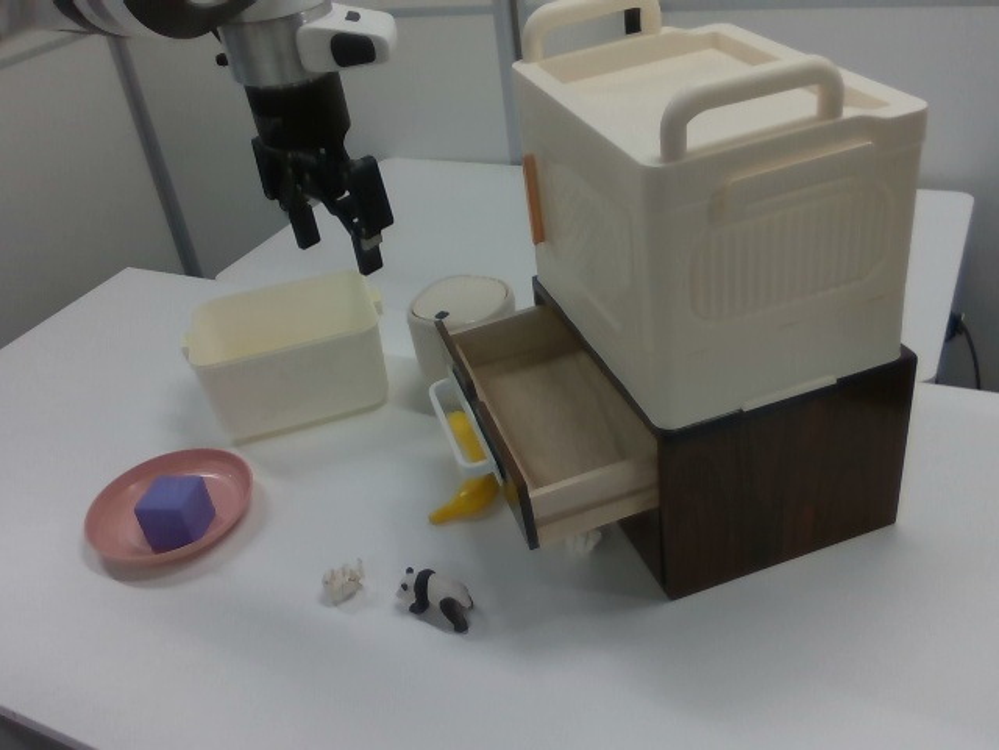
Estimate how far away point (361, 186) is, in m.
0.748
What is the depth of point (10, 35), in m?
0.649
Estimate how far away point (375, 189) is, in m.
0.758
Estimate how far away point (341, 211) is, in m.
0.774
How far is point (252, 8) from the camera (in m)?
0.677
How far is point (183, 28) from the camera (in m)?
0.626
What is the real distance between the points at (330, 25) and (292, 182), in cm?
14.8
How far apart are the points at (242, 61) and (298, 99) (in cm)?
4.8
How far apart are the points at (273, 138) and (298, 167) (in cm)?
4.9
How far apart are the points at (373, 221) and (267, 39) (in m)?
0.157
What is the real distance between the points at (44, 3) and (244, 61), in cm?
13.7
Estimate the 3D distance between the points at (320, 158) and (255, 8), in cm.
12.5
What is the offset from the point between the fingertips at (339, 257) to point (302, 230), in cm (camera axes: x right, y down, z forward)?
-3.6, -2.6, 1.4
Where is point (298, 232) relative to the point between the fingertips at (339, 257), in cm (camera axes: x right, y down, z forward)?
-3.9, -2.4, 1.3
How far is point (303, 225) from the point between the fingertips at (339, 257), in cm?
4.8
